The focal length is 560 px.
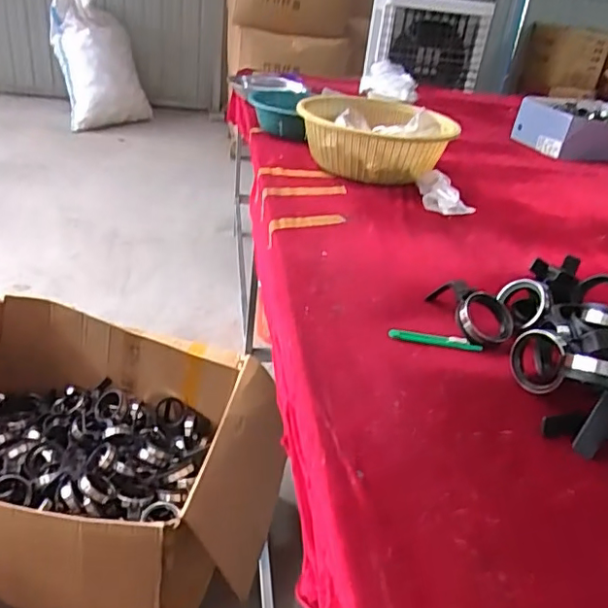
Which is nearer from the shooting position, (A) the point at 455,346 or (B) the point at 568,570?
(B) the point at 568,570

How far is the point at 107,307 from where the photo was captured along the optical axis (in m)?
1.957

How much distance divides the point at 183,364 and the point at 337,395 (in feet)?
2.443

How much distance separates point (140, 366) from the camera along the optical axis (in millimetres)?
1306

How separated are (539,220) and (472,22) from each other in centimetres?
169.0

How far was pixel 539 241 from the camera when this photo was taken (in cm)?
107.9

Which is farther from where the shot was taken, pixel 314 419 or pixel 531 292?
pixel 531 292

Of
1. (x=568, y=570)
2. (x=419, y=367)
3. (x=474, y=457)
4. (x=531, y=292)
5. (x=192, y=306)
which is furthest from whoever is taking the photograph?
(x=192, y=306)

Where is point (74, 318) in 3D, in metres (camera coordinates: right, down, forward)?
(-0.517, 0.032, 1.265)

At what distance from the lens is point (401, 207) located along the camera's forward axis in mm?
1081

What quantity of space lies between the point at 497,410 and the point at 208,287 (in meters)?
1.594

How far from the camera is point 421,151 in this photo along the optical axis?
113.3 cm

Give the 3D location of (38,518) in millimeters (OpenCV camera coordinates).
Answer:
(-385, 311, 816)

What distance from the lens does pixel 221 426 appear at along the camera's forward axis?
3.402 feet

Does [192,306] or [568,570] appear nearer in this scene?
[568,570]

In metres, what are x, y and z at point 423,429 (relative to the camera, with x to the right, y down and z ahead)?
(0.123, 0.129, 0.577)

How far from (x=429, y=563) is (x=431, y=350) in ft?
0.970

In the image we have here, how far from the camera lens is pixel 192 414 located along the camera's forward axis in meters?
1.297

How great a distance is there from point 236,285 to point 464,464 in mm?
1631

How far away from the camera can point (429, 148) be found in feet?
3.745

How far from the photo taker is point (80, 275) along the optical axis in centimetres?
195.8

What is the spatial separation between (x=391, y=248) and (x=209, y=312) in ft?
3.836

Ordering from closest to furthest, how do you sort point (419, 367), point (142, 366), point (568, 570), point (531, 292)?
point (568, 570) → point (419, 367) → point (531, 292) → point (142, 366)
